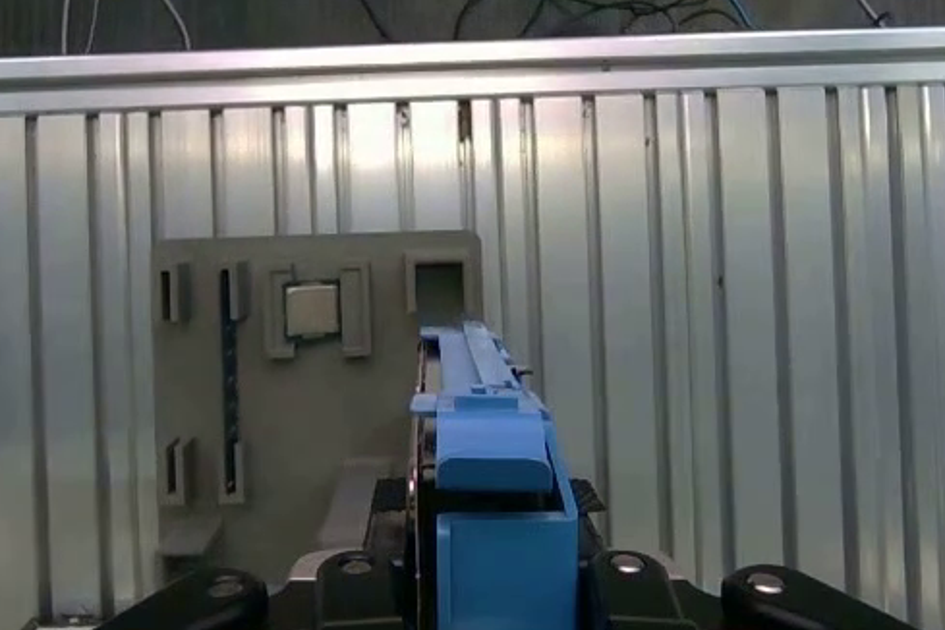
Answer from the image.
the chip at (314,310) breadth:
3 centimetres
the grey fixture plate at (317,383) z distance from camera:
48 centimetres
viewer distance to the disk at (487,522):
12 centimetres
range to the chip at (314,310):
47 centimetres
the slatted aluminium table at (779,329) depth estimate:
50 centimetres
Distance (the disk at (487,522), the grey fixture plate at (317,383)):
38 centimetres
